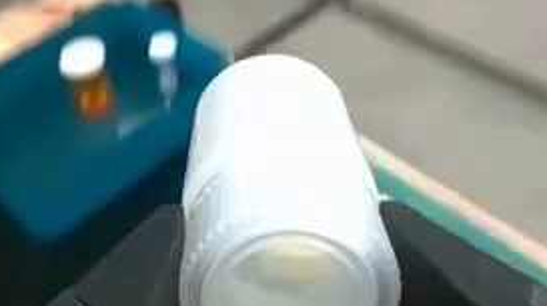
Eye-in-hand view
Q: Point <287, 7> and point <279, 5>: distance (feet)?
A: 0.1 feet
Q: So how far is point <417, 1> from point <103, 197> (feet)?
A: 5.9 feet
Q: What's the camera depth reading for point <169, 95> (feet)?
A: 2.3 feet
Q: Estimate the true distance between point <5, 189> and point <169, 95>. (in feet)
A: 0.7 feet
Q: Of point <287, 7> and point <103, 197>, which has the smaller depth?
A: point <103, 197>
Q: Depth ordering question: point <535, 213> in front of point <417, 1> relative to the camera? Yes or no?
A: yes
